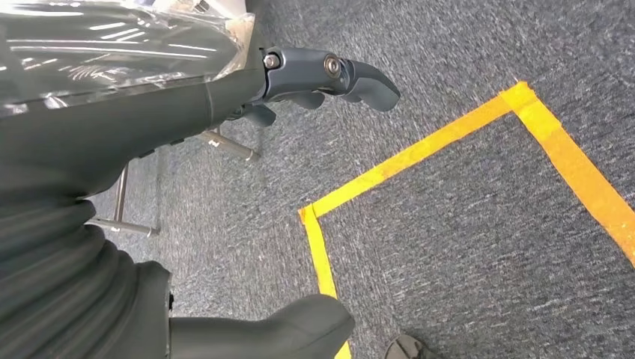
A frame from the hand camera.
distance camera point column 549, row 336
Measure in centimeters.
That's 37.4 cm.
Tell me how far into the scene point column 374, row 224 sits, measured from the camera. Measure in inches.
21.3 in from the camera.
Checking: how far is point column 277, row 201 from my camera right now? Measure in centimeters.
Approximately 71.7 cm.
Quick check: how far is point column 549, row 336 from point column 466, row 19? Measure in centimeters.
I get 46.2 cm.
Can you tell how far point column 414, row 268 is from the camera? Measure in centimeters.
The camera is 48.7 cm from point column 414, row 268.
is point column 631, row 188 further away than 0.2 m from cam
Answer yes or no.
Yes
